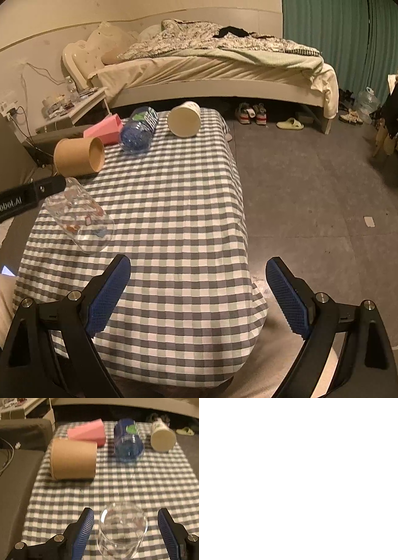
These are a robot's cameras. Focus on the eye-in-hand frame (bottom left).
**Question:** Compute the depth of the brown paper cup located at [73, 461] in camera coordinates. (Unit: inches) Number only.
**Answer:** 10.1

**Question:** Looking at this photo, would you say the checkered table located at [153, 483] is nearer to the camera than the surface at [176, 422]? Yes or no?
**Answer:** Yes.

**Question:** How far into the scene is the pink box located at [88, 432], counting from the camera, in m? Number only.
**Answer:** 0.340

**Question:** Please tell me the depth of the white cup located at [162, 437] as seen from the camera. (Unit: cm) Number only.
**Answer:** 33.0

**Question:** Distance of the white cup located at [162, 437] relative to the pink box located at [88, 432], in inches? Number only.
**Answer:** 7.6

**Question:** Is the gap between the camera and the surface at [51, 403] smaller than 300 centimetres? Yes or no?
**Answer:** Yes.

